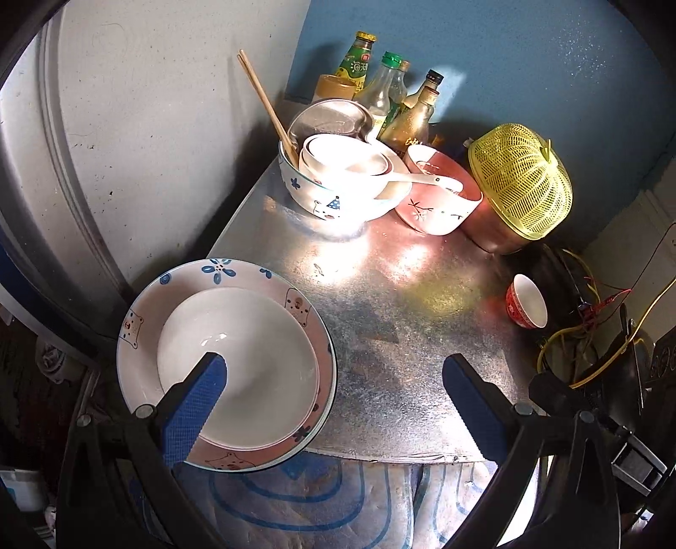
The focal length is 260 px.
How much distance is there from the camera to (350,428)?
23.3 centimetres

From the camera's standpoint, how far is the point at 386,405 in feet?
0.843

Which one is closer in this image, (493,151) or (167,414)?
(167,414)

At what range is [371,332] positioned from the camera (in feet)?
0.987

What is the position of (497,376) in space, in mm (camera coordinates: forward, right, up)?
(320, 242, -144)

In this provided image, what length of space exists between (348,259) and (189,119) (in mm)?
268

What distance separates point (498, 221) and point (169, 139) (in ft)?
1.661

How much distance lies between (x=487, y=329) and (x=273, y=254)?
1.127 feet

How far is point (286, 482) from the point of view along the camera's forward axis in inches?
7.44

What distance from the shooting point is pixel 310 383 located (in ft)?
0.548

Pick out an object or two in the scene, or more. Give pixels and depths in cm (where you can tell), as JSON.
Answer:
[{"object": "pink bowl", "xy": [440, 199], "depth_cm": 35.1}, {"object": "small red bowl", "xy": [526, 302]}, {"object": "white bowl", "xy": [254, 346]}, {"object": "white spoon", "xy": [423, 180], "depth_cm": 32.7}, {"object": "metal table", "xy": [402, 330], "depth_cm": 31.6}, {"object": "yellow mesh cover", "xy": [522, 178]}]

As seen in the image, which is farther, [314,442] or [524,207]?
[524,207]

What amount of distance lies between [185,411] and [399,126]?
48.9 cm

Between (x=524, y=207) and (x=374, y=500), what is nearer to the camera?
(x=374, y=500)

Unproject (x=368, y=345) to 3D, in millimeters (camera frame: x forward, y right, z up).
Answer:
(291, 36, -74)

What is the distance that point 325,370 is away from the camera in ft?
0.679

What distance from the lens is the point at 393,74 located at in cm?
32.1

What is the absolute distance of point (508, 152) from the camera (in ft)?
1.062
